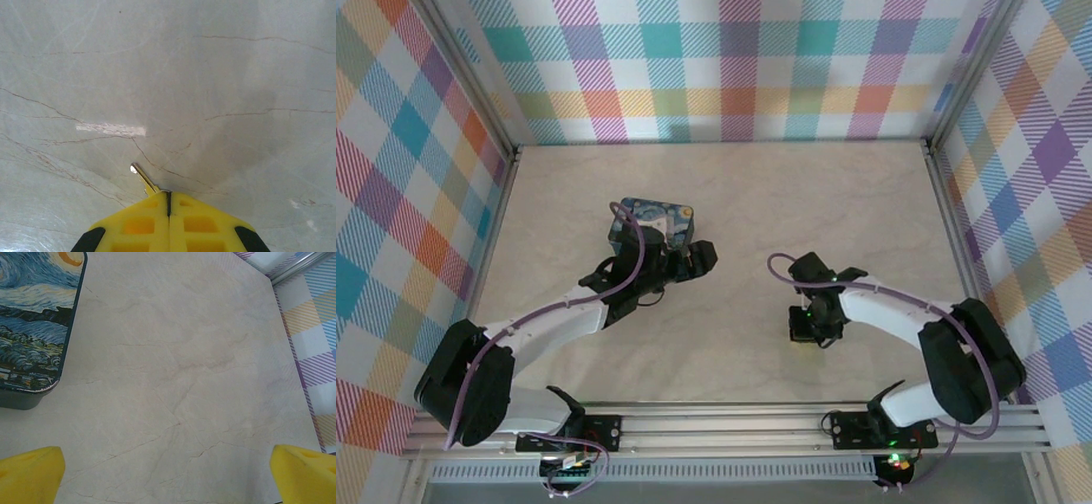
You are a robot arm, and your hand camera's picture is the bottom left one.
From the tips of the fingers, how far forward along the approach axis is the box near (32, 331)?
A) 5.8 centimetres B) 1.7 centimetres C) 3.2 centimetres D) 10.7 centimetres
A)
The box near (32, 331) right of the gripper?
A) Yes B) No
B)
